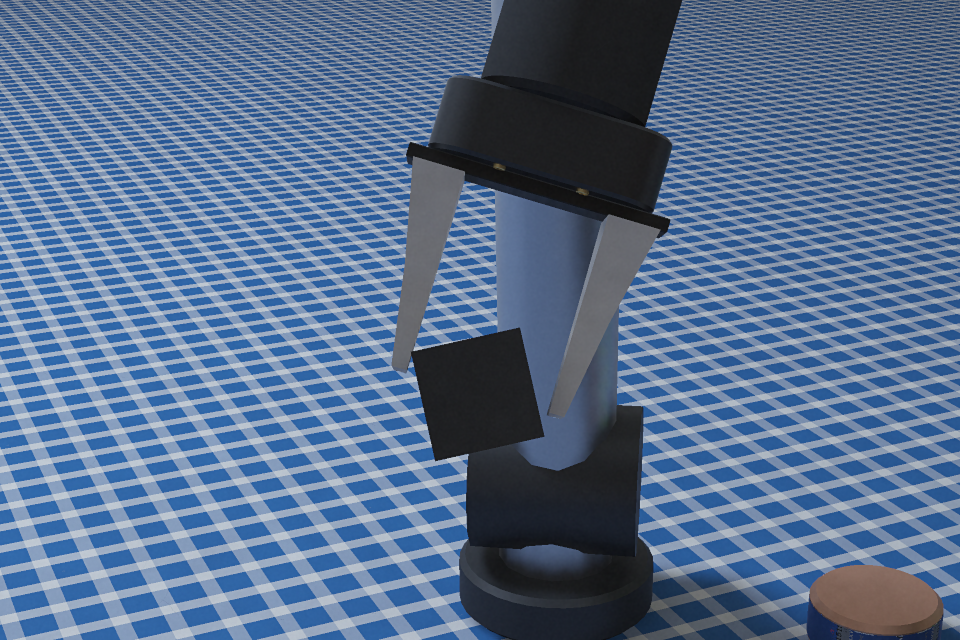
nearer the camera? the can located at (873, 606) or the cube located at (477, 394) The cube
nearer the camera? pixel (801, 121) or pixel (650, 525) Pixel (650, 525)
nearer the camera? pixel (107, 435) or pixel (608, 506) Pixel (608, 506)
nearer the camera? pixel (205, 176) or pixel (895, 607) Pixel (895, 607)
Estimate the distance that separates the can located at (873, 606) and the cube located at (477, 394). Report lengths in m. 0.50 m
What's the distance to pixel (873, 493) from the camera position? Report lengths in m. 1.25 m
Taking depth into account, what's the distance between pixel (107, 435) and pixel (205, 176)? Report lengths in m. 0.82 m
